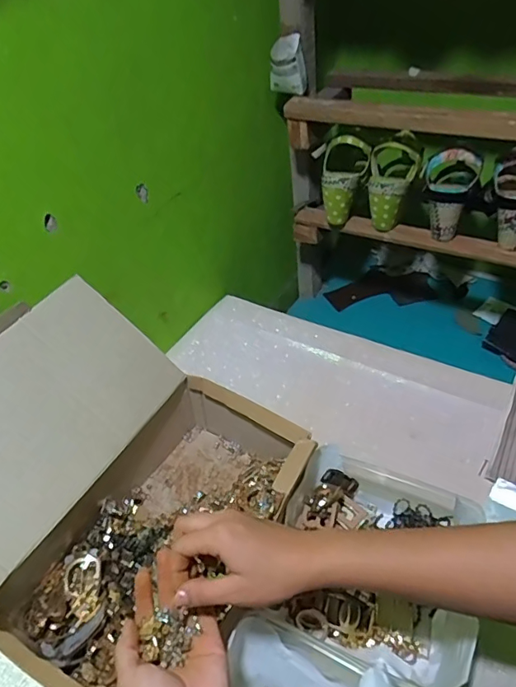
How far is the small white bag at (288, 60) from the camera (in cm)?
79.2
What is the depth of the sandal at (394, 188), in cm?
80.8
